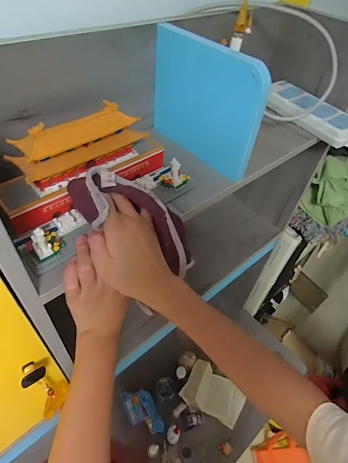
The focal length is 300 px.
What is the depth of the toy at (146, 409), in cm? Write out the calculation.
Edges: (133, 392), (153, 434)
Physical span ≈ 14.5 cm
Apparent span = √((153 − 133)² + (434 − 392)²) = 47 px
Depth = focal length × physical span ÷ apparent span = 300 × 14.5 ÷ 47 = 92.6 cm
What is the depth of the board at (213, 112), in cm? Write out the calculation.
Edges: (155, 57), (267, 102)
Physical span ≈ 17.8 cm
Apparent span = √((267 − 155)² + (102 − 57)²) = 121 px
Depth = focal length × physical span ÷ apparent span = 300 × 17.8 ÷ 121 = 44.1 cm
